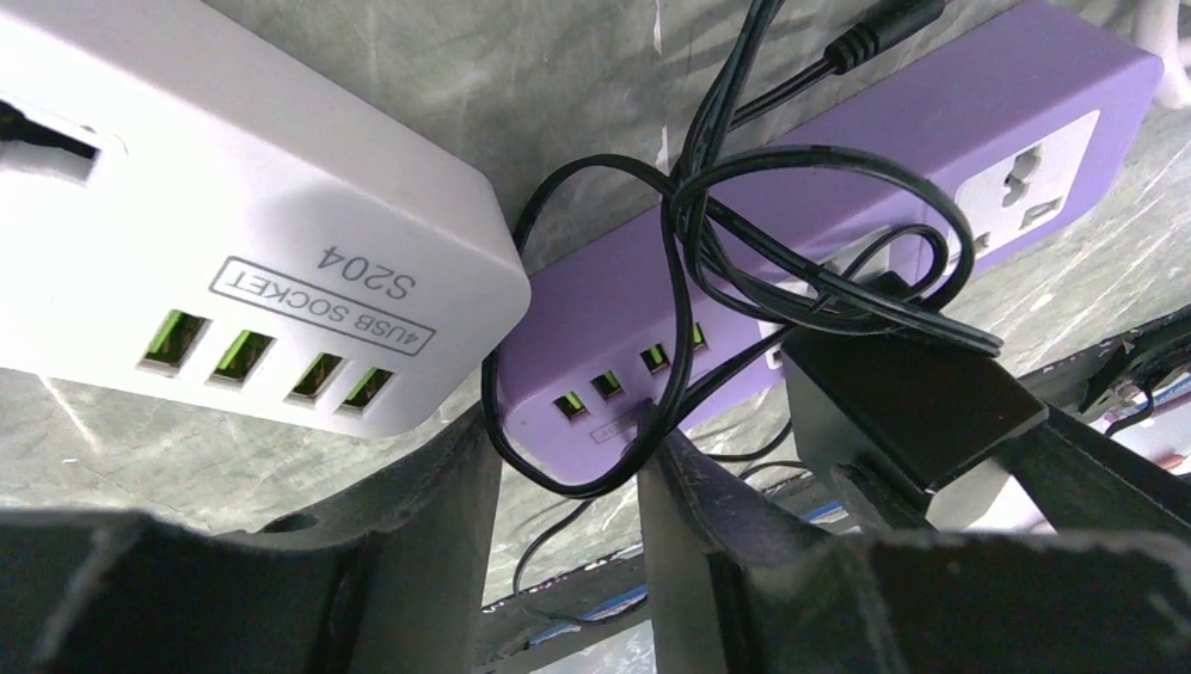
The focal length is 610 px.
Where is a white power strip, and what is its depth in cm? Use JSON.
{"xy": [261, 266], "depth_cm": 8.5}
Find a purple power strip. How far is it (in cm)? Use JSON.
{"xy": [1035, 70], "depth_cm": 12.5}
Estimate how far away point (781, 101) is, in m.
0.130
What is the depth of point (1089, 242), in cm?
23.6
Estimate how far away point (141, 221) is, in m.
0.074
